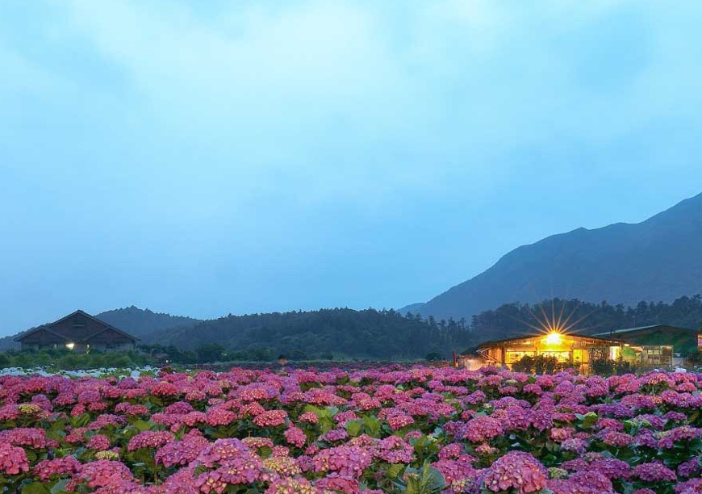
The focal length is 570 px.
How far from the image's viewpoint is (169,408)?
6.95 metres

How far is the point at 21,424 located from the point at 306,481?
5.07 metres

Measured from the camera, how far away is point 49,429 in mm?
6732

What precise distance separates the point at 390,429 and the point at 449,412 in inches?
41.1

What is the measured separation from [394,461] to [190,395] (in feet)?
13.3

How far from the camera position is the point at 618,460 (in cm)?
477

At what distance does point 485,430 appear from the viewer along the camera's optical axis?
5407 mm

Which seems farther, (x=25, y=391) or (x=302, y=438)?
(x=25, y=391)

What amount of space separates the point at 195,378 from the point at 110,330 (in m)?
45.7

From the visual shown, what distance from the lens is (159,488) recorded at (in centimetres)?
324

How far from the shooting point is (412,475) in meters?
3.97

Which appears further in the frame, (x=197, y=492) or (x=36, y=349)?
(x=36, y=349)

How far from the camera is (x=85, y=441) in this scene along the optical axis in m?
5.83

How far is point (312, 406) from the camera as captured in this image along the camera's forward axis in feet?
22.1

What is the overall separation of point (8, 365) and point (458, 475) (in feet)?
88.7

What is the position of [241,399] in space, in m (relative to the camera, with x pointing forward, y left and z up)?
(6.41, 1.23, -1.72)

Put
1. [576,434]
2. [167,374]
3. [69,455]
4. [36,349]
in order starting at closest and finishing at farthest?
[69,455] → [576,434] → [167,374] → [36,349]

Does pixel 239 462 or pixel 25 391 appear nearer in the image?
pixel 239 462

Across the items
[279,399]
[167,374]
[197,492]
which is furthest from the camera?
[167,374]

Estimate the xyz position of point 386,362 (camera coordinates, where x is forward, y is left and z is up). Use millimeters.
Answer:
(35674, -2246, -7242)

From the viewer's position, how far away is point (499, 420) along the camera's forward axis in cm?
577

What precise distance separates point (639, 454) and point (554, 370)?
23.0 m

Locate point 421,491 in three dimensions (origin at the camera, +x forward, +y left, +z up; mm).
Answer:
(3794, -468, -1618)
